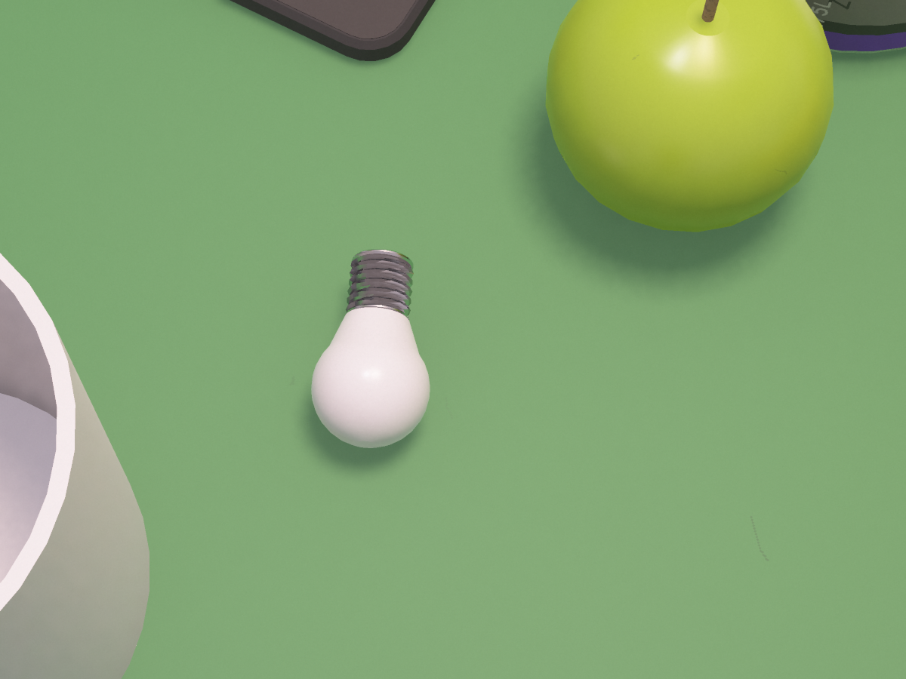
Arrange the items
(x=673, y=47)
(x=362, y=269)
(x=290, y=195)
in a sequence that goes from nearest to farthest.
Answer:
(x=673, y=47) → (x=362, y=269) → (x=290, y=195)

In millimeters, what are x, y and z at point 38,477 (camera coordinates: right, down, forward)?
(-87, 29, 380)

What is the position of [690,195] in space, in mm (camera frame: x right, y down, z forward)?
(49, -30, 373)

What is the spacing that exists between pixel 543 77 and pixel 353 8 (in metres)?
0.047

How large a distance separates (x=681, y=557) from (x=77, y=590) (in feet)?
0.432

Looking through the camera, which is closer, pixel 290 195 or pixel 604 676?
pixel 604 676

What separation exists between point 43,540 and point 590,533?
13.4 cm

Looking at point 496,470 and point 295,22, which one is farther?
point 295,22

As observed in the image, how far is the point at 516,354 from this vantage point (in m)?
0.397

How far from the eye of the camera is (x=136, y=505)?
14.62 inches

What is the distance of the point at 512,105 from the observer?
16.59 inches

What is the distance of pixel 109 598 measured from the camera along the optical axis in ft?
1.106

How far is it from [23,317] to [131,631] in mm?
79

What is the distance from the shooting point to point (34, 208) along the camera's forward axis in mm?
409

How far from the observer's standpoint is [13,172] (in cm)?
41.2

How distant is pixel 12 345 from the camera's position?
1.147 feet

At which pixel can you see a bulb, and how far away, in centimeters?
(373,357), 37.0 centimeters

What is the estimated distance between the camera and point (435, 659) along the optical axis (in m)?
0.371
